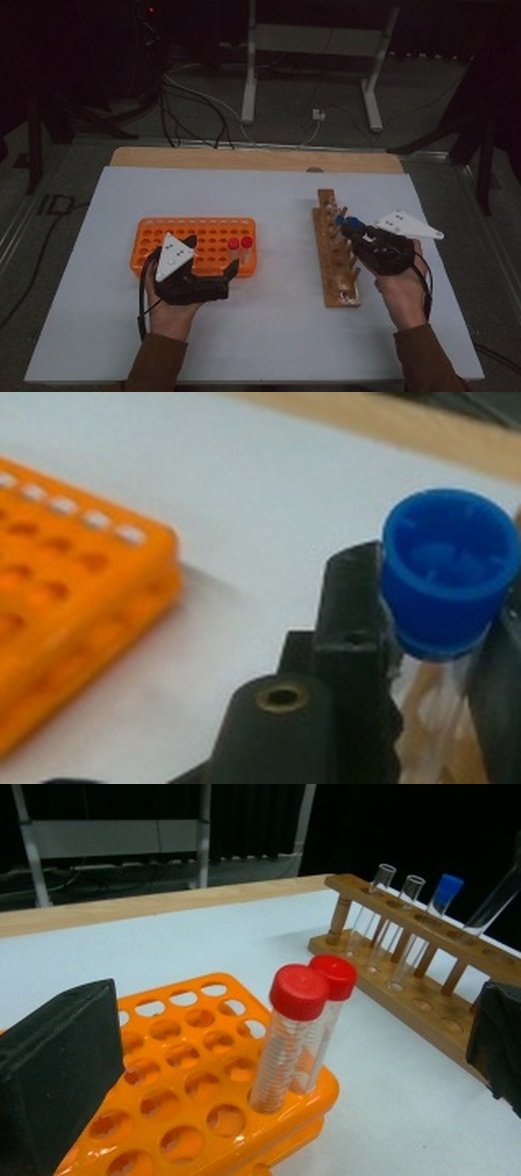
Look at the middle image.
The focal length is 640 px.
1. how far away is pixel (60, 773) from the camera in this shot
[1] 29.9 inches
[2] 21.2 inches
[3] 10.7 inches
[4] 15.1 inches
3
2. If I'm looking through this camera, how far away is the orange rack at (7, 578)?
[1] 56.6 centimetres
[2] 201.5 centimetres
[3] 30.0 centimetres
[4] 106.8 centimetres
3
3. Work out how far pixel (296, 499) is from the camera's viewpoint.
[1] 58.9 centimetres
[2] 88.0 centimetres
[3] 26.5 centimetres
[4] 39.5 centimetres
4
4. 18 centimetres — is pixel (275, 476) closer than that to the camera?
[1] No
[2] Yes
1
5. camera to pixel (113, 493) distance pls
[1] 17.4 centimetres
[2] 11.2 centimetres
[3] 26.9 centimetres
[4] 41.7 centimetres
4
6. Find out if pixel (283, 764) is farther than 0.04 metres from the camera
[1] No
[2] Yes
2
